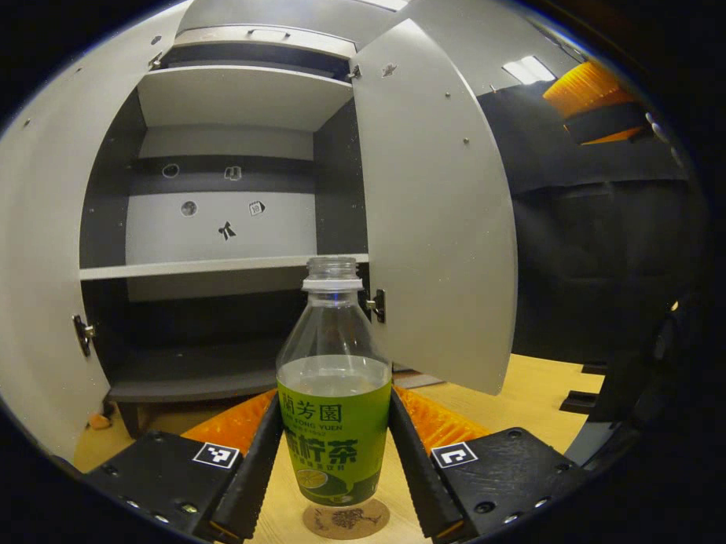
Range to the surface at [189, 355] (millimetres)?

412mm

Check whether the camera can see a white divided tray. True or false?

false

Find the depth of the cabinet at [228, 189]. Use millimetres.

564mm

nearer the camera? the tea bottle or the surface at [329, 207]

the tea bottle

